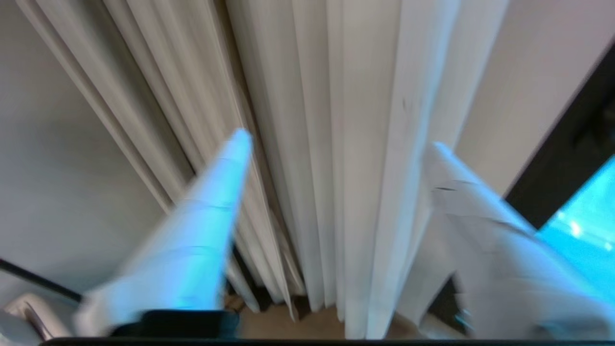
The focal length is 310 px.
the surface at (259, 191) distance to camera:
62.6 cm
